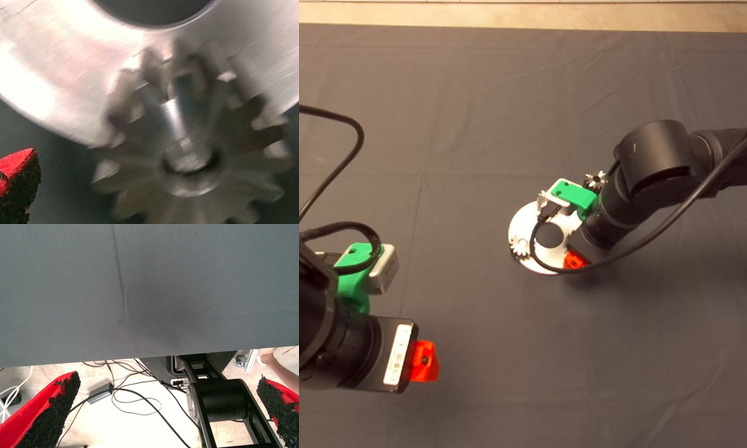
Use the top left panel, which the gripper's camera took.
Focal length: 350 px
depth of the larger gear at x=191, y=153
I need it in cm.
9.2 cm.
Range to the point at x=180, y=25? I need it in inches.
3.9 in.
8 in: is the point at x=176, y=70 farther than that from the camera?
Nope.
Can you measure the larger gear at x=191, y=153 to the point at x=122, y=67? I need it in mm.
33 mm.
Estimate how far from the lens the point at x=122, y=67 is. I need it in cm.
10.5 cm.
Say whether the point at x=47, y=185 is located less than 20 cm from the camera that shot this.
Yep.
